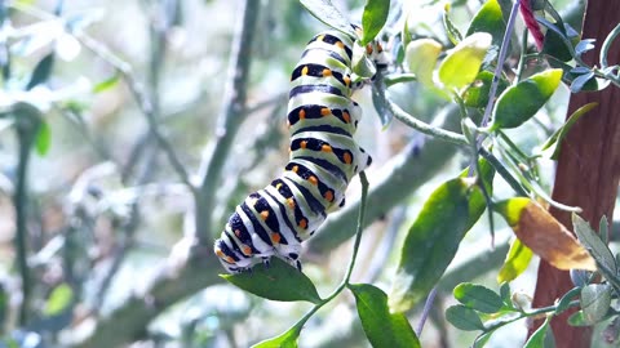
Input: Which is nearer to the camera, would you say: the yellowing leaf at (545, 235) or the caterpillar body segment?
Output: the yellowing leaf
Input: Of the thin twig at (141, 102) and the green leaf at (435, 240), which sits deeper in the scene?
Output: the thin twig
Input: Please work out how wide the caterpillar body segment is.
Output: 1.1 centimetres
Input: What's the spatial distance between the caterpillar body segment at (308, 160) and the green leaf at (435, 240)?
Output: 5.2 centimetres
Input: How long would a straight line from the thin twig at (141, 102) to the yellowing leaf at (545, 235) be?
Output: 17.9 centimetres
